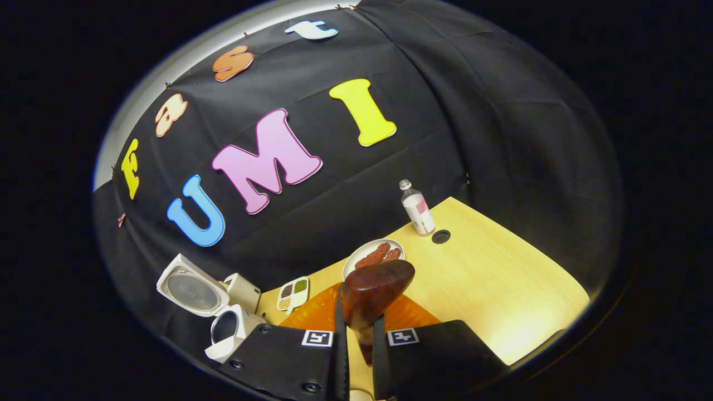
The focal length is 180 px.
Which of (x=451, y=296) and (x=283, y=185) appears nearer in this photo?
(x=451, y=296)

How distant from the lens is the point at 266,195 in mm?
611

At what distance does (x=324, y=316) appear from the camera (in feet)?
0.278

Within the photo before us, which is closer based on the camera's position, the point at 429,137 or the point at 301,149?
the point at 301,149

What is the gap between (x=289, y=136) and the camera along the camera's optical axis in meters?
0.558

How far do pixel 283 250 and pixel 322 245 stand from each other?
173 millimetres

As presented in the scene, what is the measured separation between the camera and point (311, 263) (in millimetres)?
745

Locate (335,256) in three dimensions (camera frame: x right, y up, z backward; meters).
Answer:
(-0.092, -0.253, -0.757)

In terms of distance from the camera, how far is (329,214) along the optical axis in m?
0.692

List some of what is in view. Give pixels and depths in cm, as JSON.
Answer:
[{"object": "wooden spoon", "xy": [374, 287], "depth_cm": 7.0}, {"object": "bottle", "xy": [419, 207], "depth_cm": 46.8}]

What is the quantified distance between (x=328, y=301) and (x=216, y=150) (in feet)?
2.354

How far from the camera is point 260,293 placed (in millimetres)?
645

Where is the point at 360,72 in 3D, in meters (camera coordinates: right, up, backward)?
(0.018, 0.607, -0.521)

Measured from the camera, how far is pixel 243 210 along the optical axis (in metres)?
0.603

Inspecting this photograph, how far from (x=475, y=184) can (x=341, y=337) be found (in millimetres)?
959

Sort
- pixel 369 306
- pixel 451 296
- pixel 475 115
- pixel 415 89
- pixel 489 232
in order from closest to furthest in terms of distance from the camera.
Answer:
pixel 369 306, pixel 451 296, pixel 489 232, pixel 475 115, pixel 415 89

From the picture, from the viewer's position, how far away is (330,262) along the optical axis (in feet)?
2.498

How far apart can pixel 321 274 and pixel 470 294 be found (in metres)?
0.502
